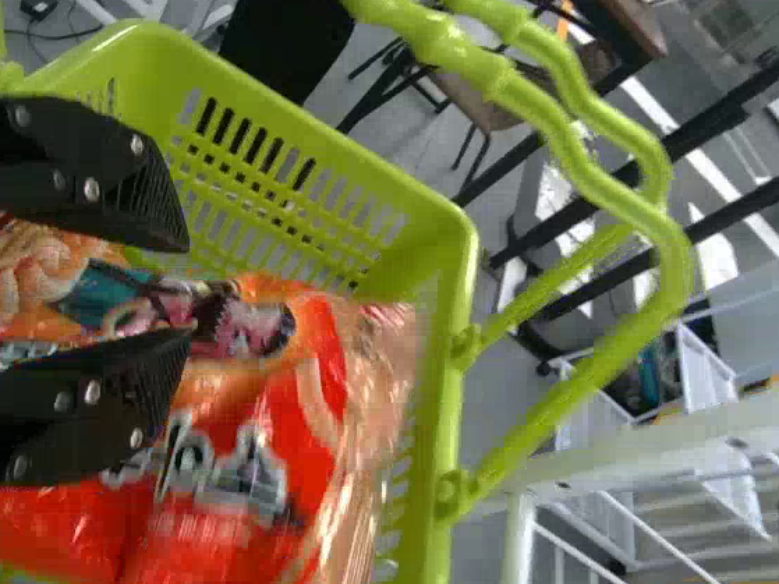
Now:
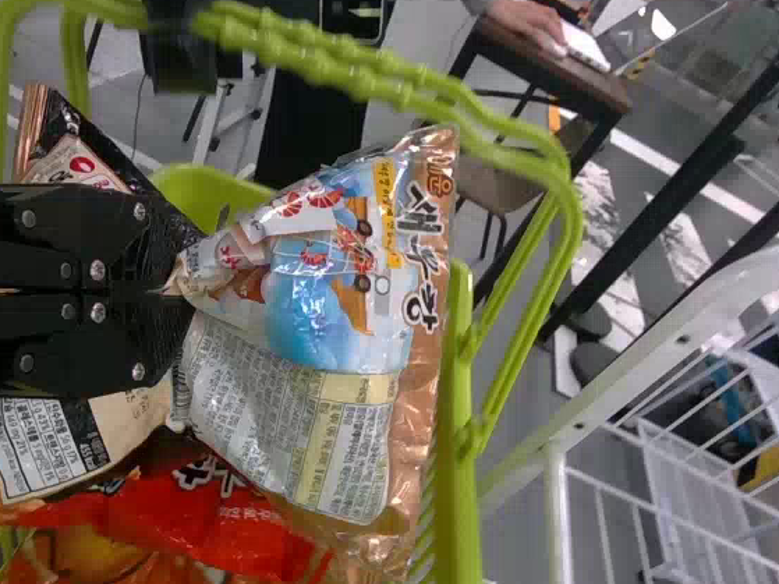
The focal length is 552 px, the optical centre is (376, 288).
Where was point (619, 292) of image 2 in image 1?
[576, 232]
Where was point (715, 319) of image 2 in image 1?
out of view
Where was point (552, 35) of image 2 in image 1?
out of view
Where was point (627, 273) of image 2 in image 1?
[591, 219]
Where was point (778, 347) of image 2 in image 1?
[707, 324]
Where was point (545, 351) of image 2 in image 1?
[493, 278]
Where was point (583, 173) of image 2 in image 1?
hidden
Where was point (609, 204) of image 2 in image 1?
[591, 140]
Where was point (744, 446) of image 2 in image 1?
[648, 403]
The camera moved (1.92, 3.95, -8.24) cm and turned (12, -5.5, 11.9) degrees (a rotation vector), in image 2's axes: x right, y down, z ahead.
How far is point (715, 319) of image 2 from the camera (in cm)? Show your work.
Match in image 1: out of view, so can't triangulate
Depth by eye ≈ 24.1 cm
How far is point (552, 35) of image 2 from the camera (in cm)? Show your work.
Match in image 1: out of view, so can't triangulate
Depth by eye ≈ 116.3 cm
